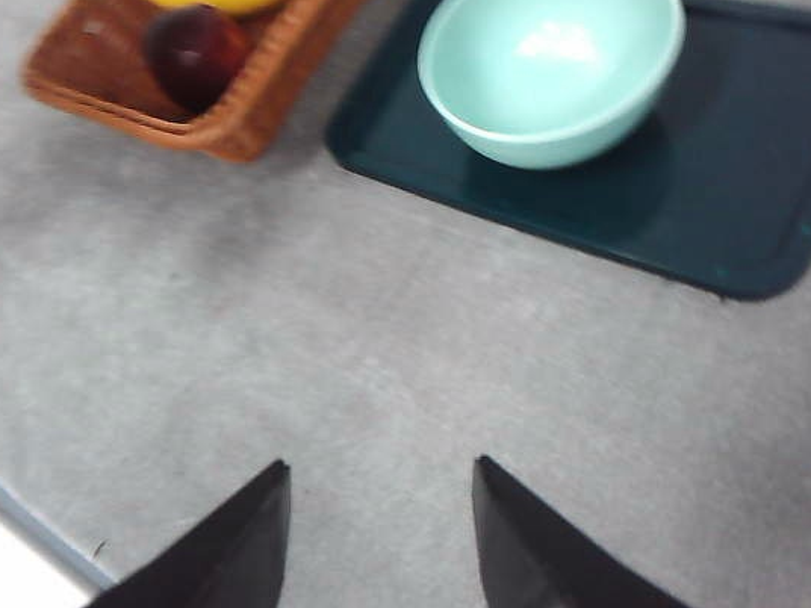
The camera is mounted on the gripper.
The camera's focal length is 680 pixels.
Q: what in-plane offset gets the end effector aligned with the bowl at (x=549, y=53) in the wrist cam view
No need to be exact.
A: Go 4 in to the right and 3 in up.
Q: What is the distance that the fingertips are from the basket at (x=85, y=68)? No need to be exact.
A: Distance is 18 in.
Q: In a straight line, how far is the dark tray at (x=717, y=198) from the fingertips? No need to be exact.
A: 11 in.
Q: Along the line the hand is pointing, how far ahead of the fingertips does the bowl at (x=549, y=53) lie? No need to be exact.
A: About 12 in.
